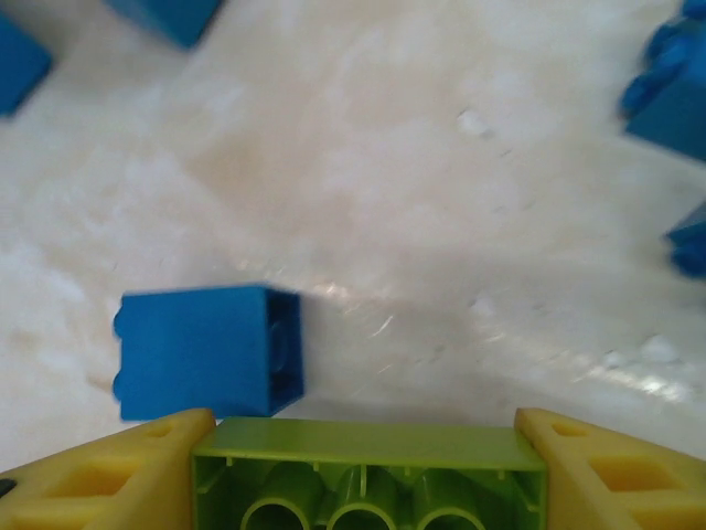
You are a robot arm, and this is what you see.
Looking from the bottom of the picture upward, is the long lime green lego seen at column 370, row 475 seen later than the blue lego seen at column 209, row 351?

No

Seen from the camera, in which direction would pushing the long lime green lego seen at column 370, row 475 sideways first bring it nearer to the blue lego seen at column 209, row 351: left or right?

Left

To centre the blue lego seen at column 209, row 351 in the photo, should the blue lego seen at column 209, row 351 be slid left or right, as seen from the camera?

Right

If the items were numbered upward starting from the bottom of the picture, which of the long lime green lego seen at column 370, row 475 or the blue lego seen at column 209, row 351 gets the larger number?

The blue lego

